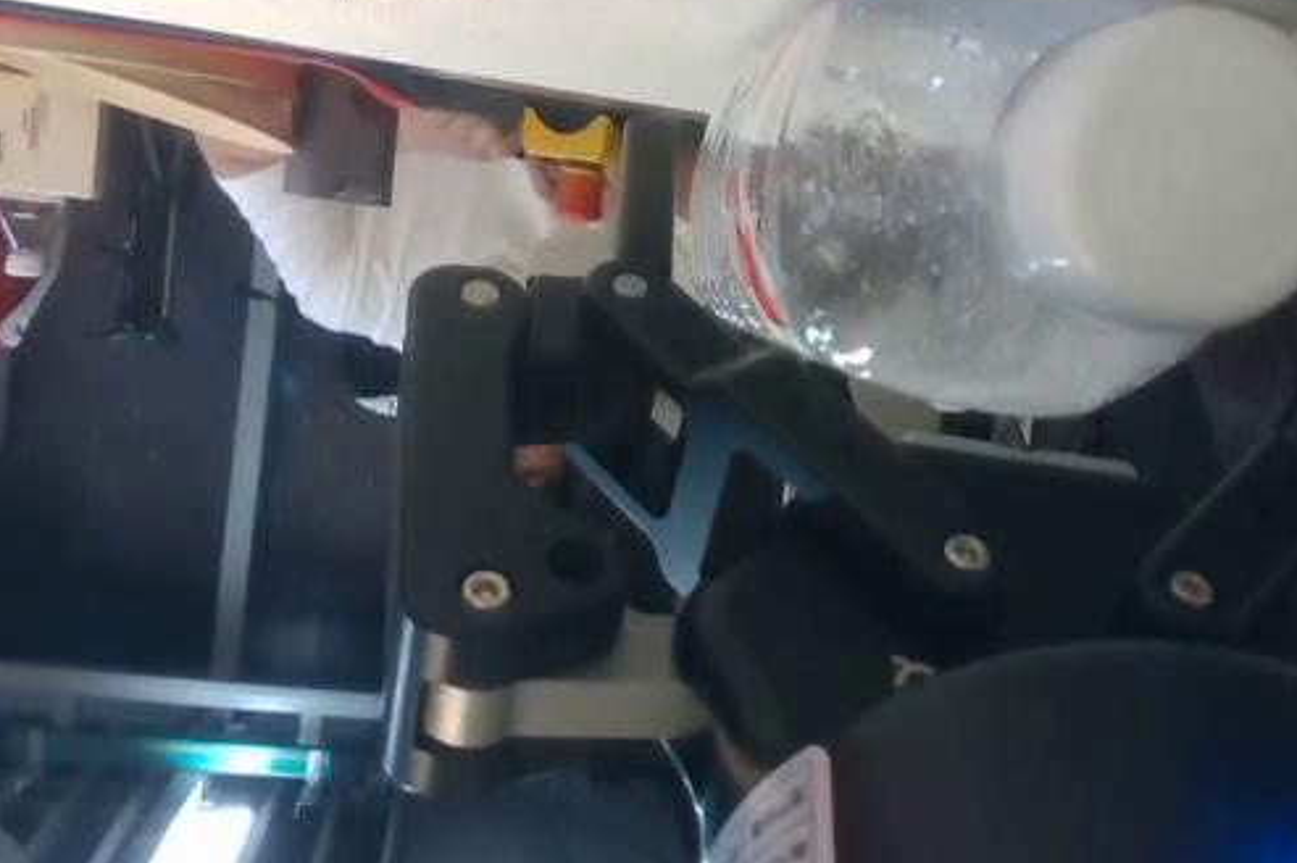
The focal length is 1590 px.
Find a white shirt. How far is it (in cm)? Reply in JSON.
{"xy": [348, 259], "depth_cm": 178.1}
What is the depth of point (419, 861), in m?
4.06
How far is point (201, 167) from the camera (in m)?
4.01
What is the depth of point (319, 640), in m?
4.49
